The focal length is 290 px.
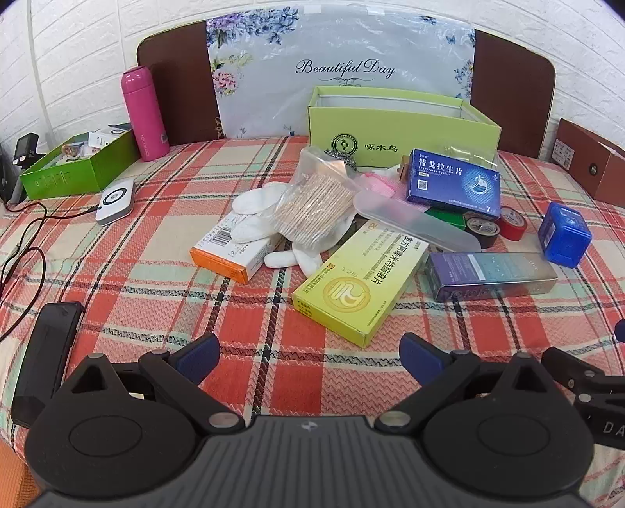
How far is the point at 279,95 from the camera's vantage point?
466mm

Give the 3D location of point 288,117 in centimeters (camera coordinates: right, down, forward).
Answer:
(-3.8, -27.7, 49.8)

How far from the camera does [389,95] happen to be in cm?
44.1

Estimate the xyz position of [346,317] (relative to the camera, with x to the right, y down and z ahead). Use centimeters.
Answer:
(2.6, 3.7, 20.0)

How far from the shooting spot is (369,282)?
0.732ft

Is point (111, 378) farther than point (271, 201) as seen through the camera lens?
No

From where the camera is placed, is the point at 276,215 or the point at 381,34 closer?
the point at 276,215

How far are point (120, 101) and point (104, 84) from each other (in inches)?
2.67

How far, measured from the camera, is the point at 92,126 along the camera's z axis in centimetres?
51.3

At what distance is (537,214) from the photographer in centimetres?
32.4

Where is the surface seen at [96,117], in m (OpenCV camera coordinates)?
(-0.520, -0.360, 0.499)

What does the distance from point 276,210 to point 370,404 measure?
0.567ft

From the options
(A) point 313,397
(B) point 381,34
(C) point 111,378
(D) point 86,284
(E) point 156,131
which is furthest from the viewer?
(E) point 156,131

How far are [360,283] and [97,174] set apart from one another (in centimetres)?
47.8

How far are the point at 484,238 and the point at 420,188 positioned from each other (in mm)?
88

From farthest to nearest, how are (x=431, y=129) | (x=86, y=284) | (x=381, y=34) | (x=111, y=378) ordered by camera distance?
(x=381, y=34) > (x=431, y=129) > (x=86, y=284) > (x=111, y=378)

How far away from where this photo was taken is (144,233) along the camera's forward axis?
1.021ft

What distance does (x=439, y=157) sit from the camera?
277 mm

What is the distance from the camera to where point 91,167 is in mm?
376

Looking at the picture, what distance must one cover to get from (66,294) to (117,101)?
49.8 cm

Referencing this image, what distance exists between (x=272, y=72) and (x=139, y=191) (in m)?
0.30

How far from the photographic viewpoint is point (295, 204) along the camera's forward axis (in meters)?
0.25

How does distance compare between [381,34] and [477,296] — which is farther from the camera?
[381,34]
